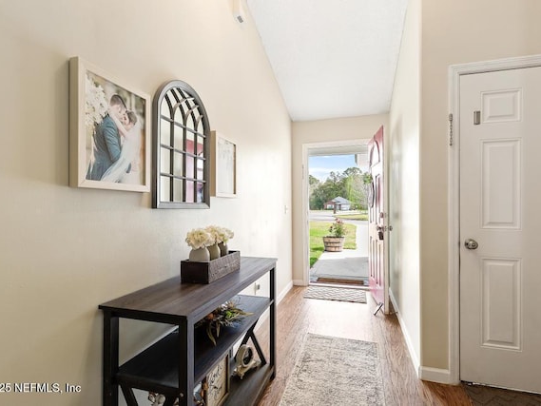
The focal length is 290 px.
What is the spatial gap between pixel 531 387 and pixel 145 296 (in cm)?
231

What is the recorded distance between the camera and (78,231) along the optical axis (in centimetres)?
104

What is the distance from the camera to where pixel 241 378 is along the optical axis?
181cm

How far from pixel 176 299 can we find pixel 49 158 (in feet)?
2.21

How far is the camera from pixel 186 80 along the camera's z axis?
5.53 feet

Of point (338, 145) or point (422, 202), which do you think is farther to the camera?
point (338, 145)

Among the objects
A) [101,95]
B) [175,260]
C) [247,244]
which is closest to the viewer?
[101,95]

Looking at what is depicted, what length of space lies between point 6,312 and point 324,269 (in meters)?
4.56

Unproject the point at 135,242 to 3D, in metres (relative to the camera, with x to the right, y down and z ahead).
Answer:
(-0.60, 0.18, 1.30)

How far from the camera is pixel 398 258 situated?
2968mm

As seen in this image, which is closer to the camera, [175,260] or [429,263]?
[175,260]

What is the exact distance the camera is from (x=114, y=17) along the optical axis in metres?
1.20

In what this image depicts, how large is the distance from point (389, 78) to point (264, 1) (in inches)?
61.8

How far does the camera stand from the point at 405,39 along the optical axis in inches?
97.5

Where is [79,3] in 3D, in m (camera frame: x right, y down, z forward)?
(-0.68, -0.72, 1.05)

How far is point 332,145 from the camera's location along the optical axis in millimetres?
3935

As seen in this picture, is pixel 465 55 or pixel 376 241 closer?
pixel 465 55

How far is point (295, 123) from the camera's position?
4.13 metres

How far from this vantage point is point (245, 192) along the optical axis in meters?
2.53

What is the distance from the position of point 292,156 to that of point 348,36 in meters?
1.75

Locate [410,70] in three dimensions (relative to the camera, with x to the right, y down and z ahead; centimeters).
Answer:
(112, -105, 226)

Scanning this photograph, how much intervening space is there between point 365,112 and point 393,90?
0.50m

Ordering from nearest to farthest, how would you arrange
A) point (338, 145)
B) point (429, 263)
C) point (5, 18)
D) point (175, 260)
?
point (5, 18) → point (175, 260) → point (429, 263) → point (338, 145)
